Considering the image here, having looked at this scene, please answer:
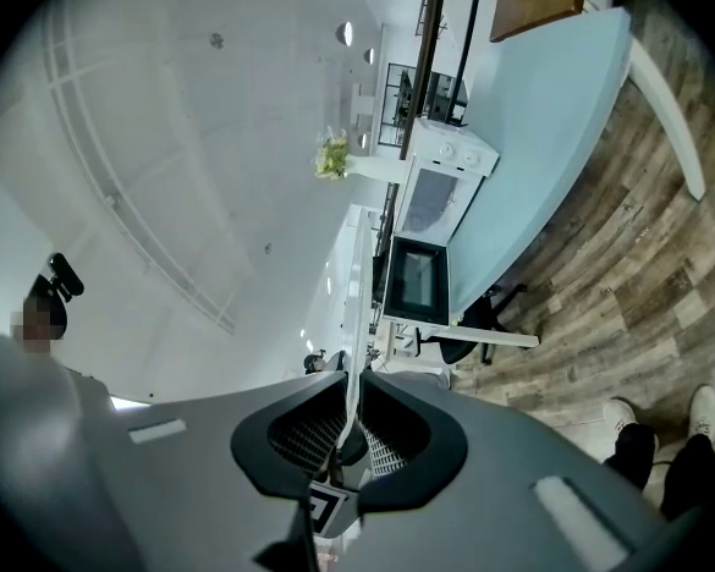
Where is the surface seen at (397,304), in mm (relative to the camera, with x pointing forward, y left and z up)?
(624, -139, -65)

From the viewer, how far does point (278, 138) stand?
290.6 cm

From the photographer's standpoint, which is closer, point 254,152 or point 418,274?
point 418,274

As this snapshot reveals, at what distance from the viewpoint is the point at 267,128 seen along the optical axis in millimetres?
2593

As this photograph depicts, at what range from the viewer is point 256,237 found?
322.1 centimetres

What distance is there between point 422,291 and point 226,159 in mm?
3356

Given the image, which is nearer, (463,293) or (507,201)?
(507,201)

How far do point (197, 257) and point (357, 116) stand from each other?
5946mm

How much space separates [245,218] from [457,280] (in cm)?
346.9

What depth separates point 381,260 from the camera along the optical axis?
1.354m

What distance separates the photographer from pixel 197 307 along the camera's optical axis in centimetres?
227.3

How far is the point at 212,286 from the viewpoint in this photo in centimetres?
255.6

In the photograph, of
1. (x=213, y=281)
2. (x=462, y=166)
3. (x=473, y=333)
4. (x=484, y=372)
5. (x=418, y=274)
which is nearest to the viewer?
(x=462, y=166)

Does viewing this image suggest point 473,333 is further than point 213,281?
No

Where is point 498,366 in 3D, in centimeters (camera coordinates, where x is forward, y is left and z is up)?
(120.6, -113.4, -64.7)

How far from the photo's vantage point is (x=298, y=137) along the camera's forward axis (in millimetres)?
3345

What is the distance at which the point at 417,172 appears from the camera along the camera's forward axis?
0.530 m

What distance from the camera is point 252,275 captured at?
3279mm

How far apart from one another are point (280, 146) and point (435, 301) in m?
4.174

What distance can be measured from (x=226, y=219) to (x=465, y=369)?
388.2 cm

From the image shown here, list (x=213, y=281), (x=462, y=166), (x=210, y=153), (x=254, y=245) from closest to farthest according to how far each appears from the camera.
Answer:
(x=462, y=166)
(x=210, y=153)
(x=213, y=281)
(x=254, y=245)

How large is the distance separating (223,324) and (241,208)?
2064 mm

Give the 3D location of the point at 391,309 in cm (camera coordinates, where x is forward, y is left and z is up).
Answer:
(61.4, -11.6, -8.1)
